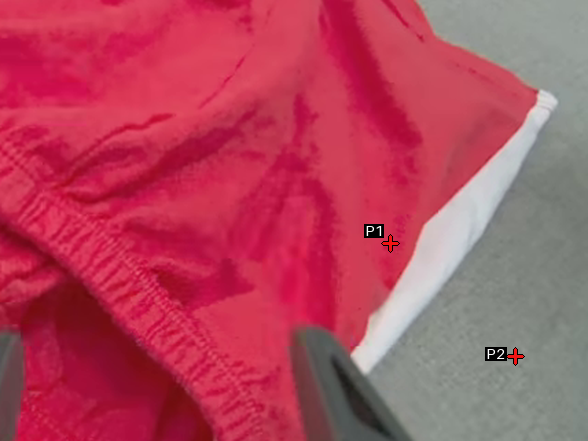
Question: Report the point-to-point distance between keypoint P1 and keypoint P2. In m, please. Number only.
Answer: 0.064

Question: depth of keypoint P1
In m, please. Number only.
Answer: 0.246

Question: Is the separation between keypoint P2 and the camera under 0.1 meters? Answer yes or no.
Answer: no

